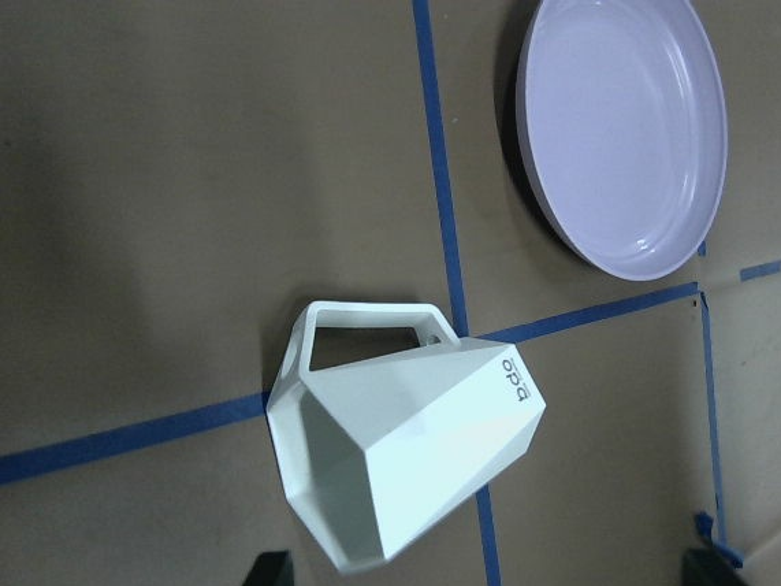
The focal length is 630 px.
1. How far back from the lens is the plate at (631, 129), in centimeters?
I'd estimate 41.8 centimeters.
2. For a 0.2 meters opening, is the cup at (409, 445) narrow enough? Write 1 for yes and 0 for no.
1
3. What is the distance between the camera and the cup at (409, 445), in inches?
9.5 inches or so.
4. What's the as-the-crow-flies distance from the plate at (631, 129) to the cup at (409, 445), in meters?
It comes to 0.285 meters.
